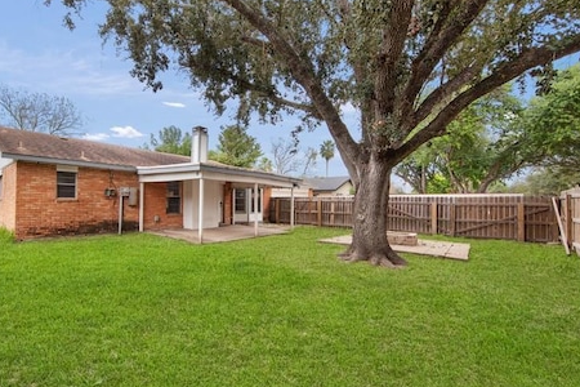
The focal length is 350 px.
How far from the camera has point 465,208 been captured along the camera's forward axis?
14035mm

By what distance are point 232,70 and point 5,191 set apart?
28.0 ft

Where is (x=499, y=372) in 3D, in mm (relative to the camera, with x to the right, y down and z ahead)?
(1851, 1615, 3429)

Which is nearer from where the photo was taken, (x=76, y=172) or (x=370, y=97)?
(x=370, y=97)

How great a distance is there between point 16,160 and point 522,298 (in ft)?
39.8

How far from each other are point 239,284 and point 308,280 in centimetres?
127

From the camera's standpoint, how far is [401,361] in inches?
138

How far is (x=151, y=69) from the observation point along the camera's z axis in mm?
9663

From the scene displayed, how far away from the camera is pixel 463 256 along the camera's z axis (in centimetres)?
931

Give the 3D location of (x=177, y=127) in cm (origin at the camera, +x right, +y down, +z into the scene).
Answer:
(-1242, -719, 3731)

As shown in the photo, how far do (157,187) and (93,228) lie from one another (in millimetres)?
2882

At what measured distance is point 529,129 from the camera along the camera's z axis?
1931cm

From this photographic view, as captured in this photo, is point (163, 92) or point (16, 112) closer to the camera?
point (163, 92)

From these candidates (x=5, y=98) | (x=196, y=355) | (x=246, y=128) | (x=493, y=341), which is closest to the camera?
(x=196, y=355)

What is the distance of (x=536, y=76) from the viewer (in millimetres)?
7374

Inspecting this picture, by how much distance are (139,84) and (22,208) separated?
198 inches

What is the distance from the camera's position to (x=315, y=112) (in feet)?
35.7

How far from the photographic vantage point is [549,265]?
28.5 ft

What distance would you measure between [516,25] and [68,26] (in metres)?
9.22

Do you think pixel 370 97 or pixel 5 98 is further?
pixel 5 98

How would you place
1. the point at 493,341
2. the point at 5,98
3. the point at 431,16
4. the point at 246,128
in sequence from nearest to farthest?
the point at 493,341, the point at 431,16, the point at 246,128, the point at 5,98

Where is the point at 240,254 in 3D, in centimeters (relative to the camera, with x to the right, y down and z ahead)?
(-126, 152, 857)

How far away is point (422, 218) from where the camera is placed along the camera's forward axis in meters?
14.9
